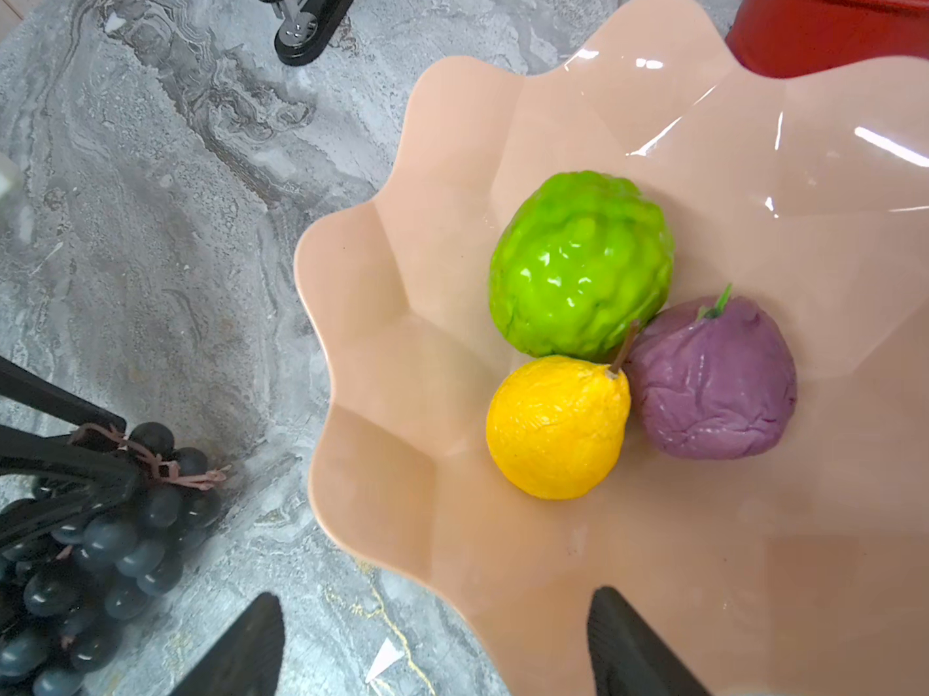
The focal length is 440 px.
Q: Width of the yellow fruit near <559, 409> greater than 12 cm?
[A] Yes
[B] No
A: B
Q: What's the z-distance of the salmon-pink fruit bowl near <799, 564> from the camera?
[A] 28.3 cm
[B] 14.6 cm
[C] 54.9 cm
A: B
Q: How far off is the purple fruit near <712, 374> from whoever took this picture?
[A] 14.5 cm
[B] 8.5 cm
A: A
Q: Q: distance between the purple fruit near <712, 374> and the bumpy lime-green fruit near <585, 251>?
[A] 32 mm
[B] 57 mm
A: B
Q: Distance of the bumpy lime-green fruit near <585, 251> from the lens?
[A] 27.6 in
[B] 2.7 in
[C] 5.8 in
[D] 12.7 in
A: C
